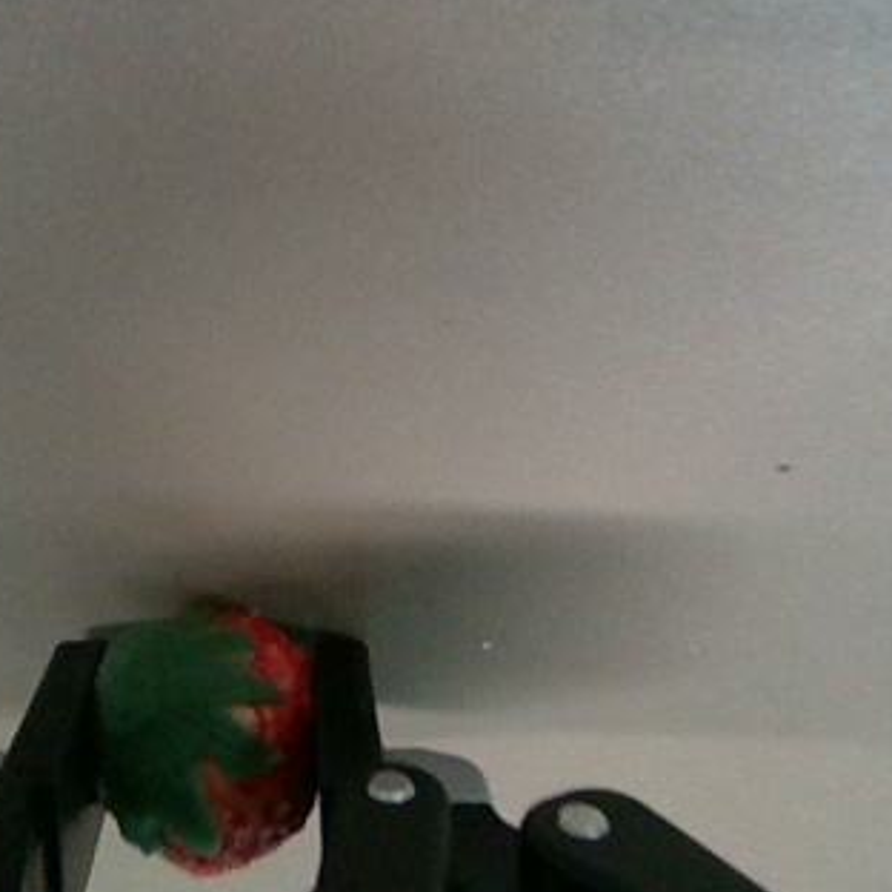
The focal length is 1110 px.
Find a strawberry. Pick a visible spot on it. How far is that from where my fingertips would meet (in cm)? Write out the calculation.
Where the fingertips would meet: at (211, 704), depth ~ 16.4 cm
Strawberry: at (210, 690), depth ~ 13.5 cm
Ahead = object depth - fingertip depth = 13.5 - 16.4 = -2.9 cm
Right of the fingertips ~ 0.2 cm
Down from the fingertips ~ -1.2 cm
Total distance = sqrt(ahead**2 + right**2 + down**2) = sqrt((-2.9)**2 + 0.2**2 + (-1.2)**2) = 3.1 cm
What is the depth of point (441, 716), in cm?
15.9
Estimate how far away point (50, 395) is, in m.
0.135
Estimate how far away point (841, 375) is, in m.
0.125
